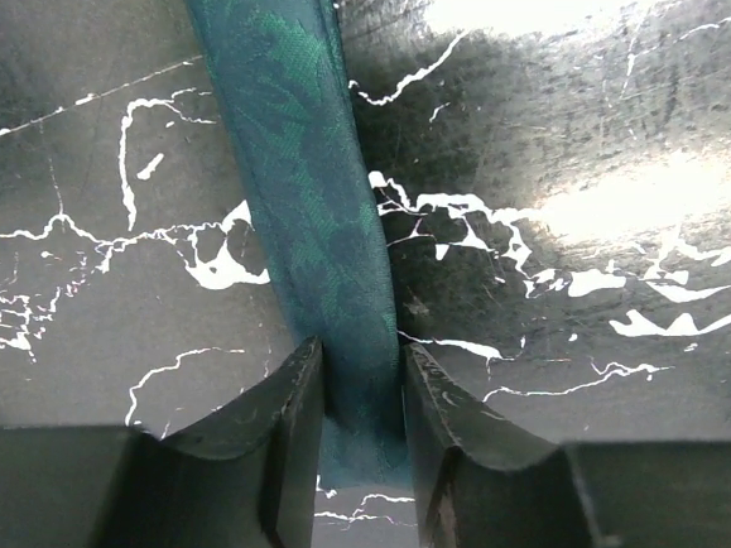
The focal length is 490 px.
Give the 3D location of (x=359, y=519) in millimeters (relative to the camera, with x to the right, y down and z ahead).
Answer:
(-2, 92, 181)

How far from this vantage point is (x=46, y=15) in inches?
5.24

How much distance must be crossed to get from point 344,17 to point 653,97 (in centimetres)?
7.6

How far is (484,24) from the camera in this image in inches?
4.57

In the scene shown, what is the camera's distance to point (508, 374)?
0.148 metres

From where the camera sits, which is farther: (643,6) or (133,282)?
(133,282)

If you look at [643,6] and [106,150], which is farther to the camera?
[106,150]

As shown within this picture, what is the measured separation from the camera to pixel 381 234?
0.445 ft

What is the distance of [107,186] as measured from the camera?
0.148 metres

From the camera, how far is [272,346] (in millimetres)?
159

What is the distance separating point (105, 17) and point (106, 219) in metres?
0.056

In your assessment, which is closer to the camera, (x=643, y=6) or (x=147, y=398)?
(x=643, y=6)

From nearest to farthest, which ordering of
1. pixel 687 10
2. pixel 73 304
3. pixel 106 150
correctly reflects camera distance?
pixel 687 10
pixel 106 150
pixel 73 304

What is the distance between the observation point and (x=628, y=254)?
0.129 metres

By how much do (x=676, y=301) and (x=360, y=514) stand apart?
0.129 meters

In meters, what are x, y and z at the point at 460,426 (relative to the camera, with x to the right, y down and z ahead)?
(0.016, 0.025, 0.081)

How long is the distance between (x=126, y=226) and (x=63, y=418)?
0.090 metres

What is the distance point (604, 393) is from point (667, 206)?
0.189 ft

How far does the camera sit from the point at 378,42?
121 mm

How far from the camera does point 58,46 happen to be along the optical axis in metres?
0.135

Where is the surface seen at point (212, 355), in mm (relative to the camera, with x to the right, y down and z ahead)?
(-51, 27, 165)

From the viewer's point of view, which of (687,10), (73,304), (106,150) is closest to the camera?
(687,10)

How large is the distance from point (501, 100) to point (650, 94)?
3.4cm
